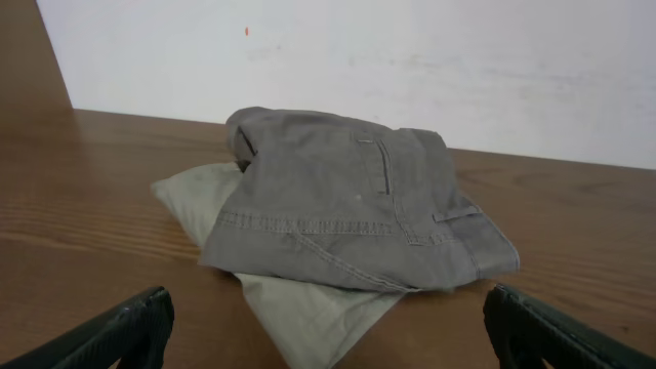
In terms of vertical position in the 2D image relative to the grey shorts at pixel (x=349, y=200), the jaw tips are further down.
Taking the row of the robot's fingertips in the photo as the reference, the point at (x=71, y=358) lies below it.
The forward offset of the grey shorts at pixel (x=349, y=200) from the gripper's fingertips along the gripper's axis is 167 millimeters.
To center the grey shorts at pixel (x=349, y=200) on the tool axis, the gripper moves 15 millimeters to the right and 58 millimeters down.
